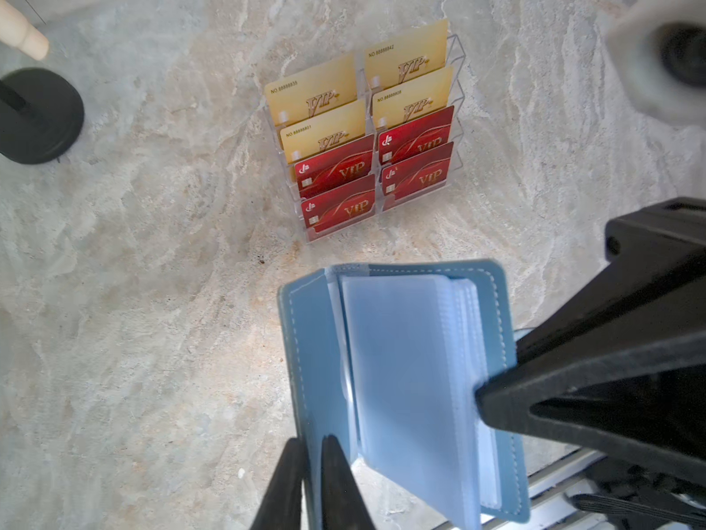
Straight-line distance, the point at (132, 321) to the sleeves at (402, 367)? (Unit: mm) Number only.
329
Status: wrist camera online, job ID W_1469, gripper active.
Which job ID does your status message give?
W_1469
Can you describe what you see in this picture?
A blue card wallet with clear plastic sleeves is held open by black grippers above a marbled surface, where a clear rack holds gold and red VIP cards.
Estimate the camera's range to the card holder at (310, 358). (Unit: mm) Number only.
106
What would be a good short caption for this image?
Gripper holding an open blue card wallet near VIP cards
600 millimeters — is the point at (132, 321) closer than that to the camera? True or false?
true
